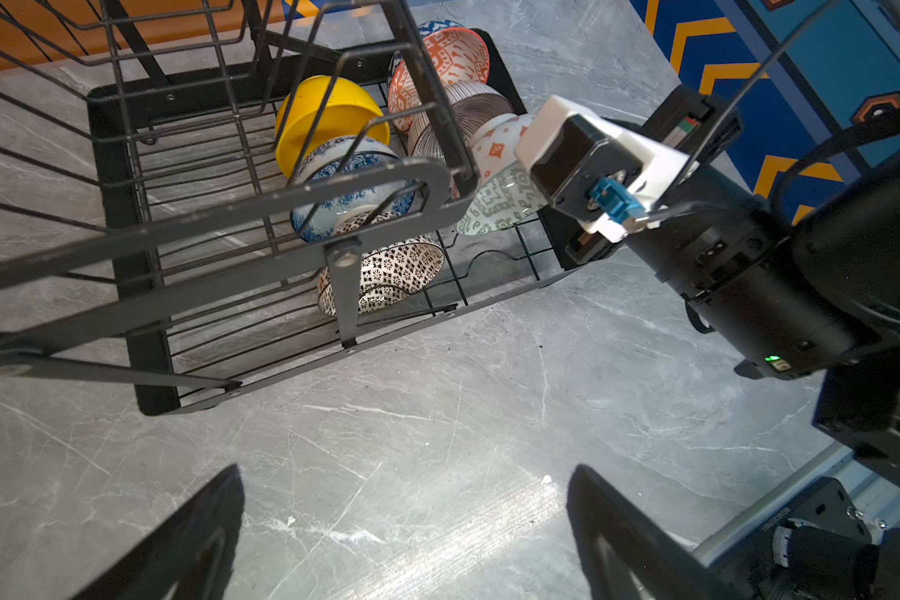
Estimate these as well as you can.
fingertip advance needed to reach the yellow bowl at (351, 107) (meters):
0.260
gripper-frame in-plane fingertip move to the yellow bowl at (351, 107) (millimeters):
left 44 and up 92
